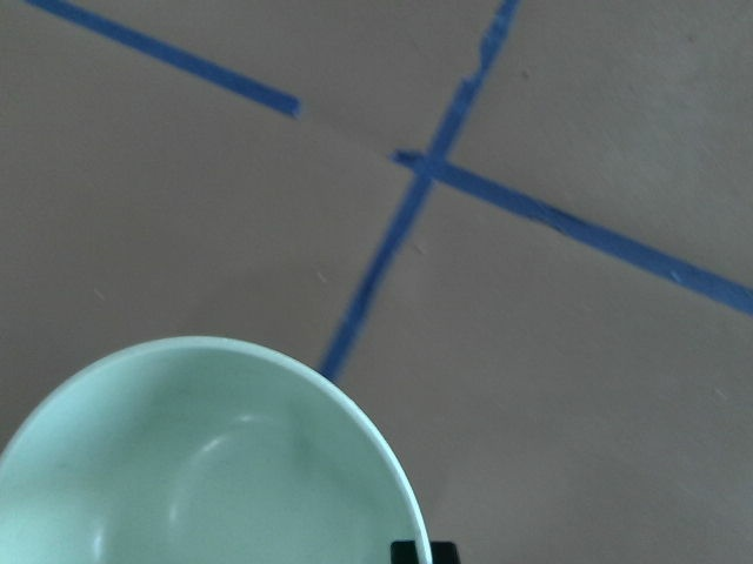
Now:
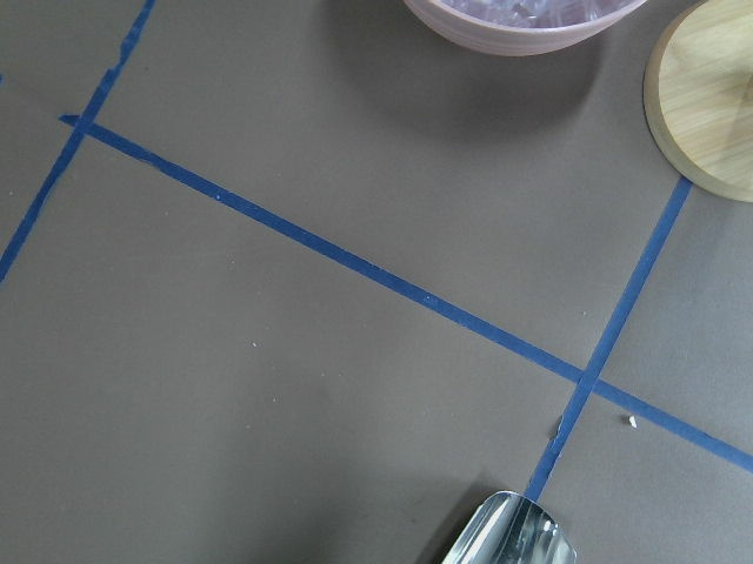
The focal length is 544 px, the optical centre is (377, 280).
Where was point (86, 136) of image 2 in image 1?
[435, 183]
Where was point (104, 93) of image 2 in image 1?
[459, 117]
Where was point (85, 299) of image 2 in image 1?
[450, 456]
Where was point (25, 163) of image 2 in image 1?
[339, 230]
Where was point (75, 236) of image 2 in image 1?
[427, 347]
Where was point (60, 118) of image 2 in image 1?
[393, 156]
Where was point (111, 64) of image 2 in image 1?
[467, 72]
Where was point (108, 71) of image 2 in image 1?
[464, 82]
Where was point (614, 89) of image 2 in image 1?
out of view
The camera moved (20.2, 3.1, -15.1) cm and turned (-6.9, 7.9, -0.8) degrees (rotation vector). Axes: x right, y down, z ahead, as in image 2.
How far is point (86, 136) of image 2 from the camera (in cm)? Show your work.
In image 1: (435, 183)
Lens distortion: small
Without the rotation = (435, 183) rotated by (6.9, -7.9, 0.8) degrees = (362, 115)
Parallax in x = 362 - 86 = 276 px
Pixels from centre = 362 - 377 = -15 px
Depth = (focal length × move right - pixels from centre × move ahead) / parallax = (544 × 20.2 - (-15) × (-15.1)) / 276 = (10988.8 - 226.5) / 276 = 10762.3 / 276 = 39.0 cm
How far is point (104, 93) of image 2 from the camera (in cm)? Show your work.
In image 1: (459, 117)
Lens distortion: small
Without the rotation = (459, 117) rotated by (6.9, -7.9, 0.8) degrees = (388, 46)
Parallax in x = 388 - 104 = 284 px
Pixels from centre = 388 - 377 = 11 px
Depth = (focal length × move right - pixels from centre × move ahead) / parallax = (544 × 20.2 - 11 × (-15.1)) / 284 = (10988.8 - (-166.1)) / 284 = 11154.9 / 284 = 39.3 cm
